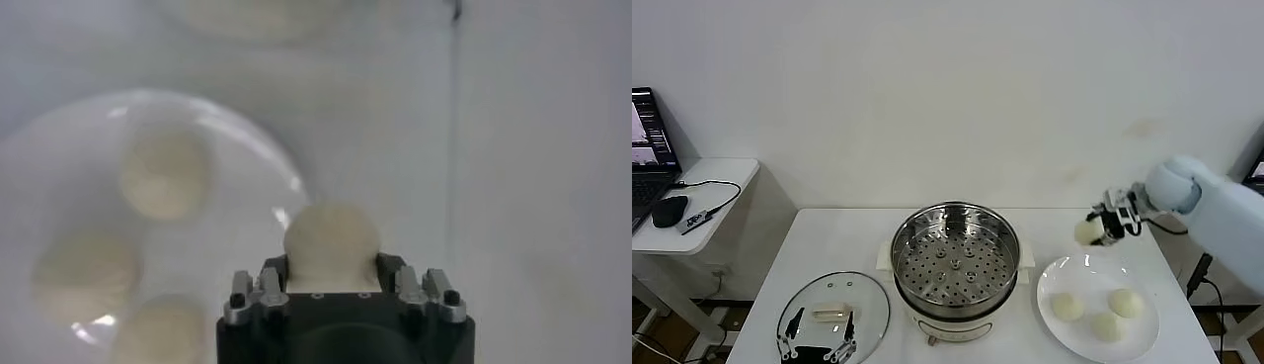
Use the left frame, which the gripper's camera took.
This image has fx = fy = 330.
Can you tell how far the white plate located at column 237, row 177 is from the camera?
33.7 cm
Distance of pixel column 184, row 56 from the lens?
32.7 cm
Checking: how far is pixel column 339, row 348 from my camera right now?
12.6 cm
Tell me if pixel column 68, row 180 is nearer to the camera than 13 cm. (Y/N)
N
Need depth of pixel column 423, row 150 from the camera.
43.3 cm
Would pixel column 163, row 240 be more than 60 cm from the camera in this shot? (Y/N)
N
